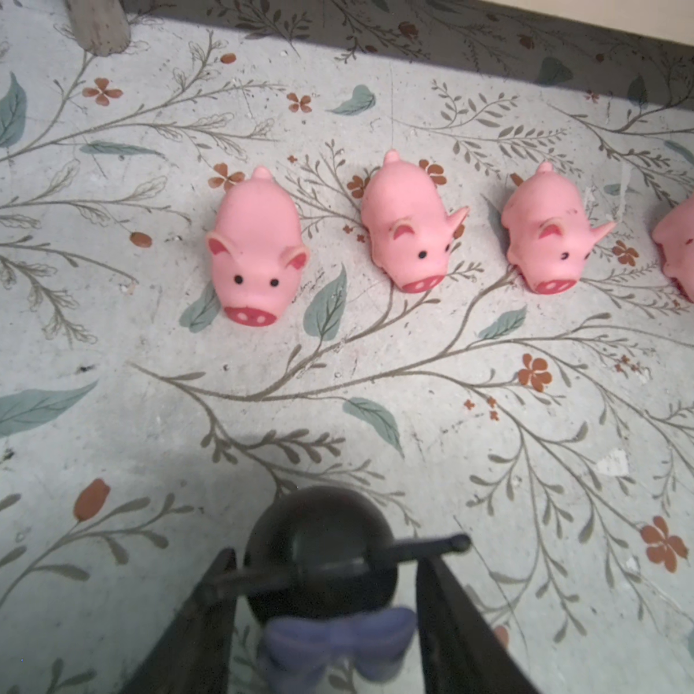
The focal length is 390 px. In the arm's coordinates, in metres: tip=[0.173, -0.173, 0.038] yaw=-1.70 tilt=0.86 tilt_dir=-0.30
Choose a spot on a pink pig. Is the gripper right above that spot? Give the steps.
Pink pig: pixel (261, 256)
Where the gripper would land: (322, 572)
Offset right in the image ~ -0.019 m
Offset up in the image ~ 0.083 m
Image right, in the arm's axes = (cos(yaw), sin(yaw)) = (cos(-1.70), sin(-1.70)) = (-0.129, -0.992)
Image up, in the arm's axes = (-sin(yaw), cos(yaw)) = (0.992, -0.129)
Move = offset right * image right + offset up * image up = -0.019 * (-0.129, -0.992) + 0.083 * (0.992, -0.129) = (0.085, 0.008) m
Goal = tip + move = (0.173, -0.173) + (0.085, 0.008) = (0.258, -0.165) m
Distance to move = sqrt(0.085**2 + 0.008**2) = 0.085 m
Lined up (within 0.02 m)? 0.085 >= 0.02, so no
